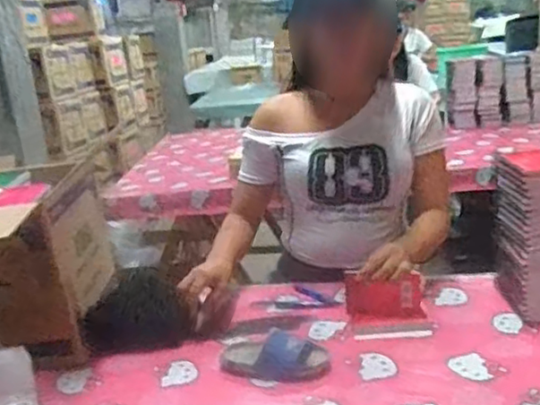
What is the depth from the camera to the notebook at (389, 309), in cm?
113.6
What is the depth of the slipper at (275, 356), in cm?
105.0
